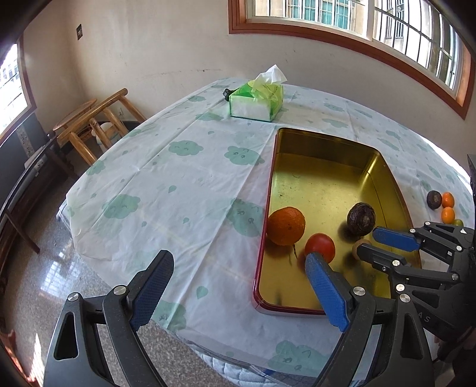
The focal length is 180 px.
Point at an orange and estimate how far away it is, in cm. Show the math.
Position in the image: (286, 223)
Edge pixels: (283, 245), (288, 206)
Apparent span = sqrt((288 - 283)^2 + (245 - 206)^2) = 39 px
Real span ≈ 3.7 cm
Depth = focal length * real span / apparent span = 180 * 3.7 / 39 = 17.1 cm
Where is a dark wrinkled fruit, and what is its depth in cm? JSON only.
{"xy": [361, 216], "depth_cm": 17.5}
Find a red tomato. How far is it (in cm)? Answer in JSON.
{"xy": [318, 242], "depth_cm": 15.6}
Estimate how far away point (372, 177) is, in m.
0.24
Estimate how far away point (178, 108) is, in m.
0.42
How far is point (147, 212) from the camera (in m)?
0.21
